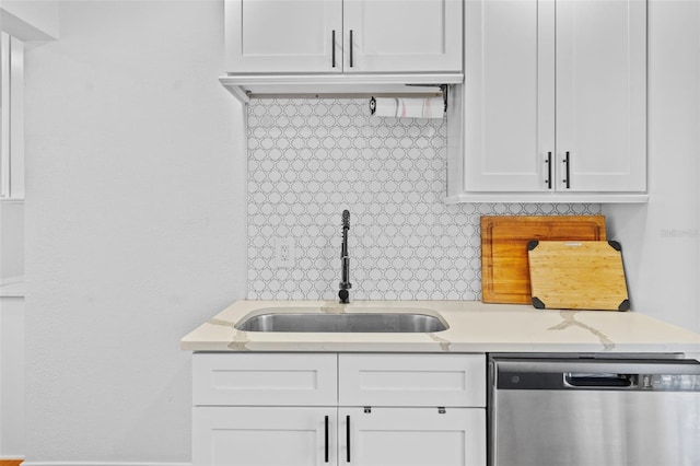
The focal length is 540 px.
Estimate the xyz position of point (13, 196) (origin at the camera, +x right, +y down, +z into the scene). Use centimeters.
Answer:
(-177, -19, 283)

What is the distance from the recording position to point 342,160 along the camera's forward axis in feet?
8.03

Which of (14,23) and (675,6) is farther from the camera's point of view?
(14,23)

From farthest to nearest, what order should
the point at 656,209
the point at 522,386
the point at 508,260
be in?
1. the point at 508,260
2. the point at 656,209
3. the point at 522,386

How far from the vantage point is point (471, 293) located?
96.7 inches

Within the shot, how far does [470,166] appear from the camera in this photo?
205 centimetres

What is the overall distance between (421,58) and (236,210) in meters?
1.04

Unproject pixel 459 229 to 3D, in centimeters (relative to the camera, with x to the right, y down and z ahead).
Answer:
(50, -2, 245)

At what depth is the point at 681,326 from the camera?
1853mm

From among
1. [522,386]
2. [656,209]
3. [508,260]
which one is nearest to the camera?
[522,386]

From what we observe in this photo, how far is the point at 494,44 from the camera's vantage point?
204cm

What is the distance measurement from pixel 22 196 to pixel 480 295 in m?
2.39

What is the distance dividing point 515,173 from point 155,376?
1796 mm

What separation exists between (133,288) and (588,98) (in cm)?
207

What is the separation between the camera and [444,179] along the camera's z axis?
2.44 metres

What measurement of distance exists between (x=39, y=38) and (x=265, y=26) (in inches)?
44.3

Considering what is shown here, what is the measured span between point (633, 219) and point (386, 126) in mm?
1092

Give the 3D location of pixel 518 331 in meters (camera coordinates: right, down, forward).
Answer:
(0.58, 0.34, 1.84)

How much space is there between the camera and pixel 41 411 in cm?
247

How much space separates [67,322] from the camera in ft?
8.07

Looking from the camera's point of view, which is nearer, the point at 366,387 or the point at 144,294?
the point at 366,387

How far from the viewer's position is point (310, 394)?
174 centimetres

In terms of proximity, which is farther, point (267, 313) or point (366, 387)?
point (267, 313)
